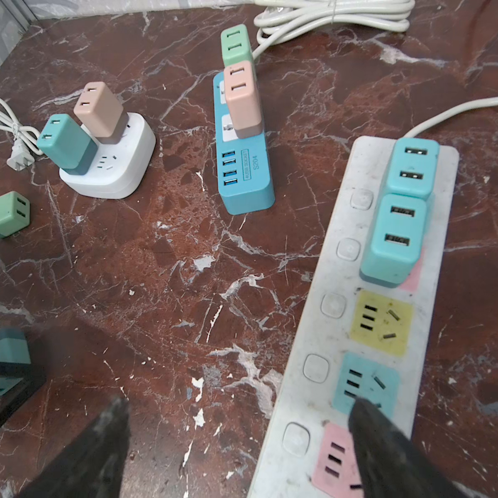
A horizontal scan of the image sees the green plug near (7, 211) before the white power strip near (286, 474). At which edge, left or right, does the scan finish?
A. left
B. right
B
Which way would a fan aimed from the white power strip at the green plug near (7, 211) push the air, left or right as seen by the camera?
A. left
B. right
A
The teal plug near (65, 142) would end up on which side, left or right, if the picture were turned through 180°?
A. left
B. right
B
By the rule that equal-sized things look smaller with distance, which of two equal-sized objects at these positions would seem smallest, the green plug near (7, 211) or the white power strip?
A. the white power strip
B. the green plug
B
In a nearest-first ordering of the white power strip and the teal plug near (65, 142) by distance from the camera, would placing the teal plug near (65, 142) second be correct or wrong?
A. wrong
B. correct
B
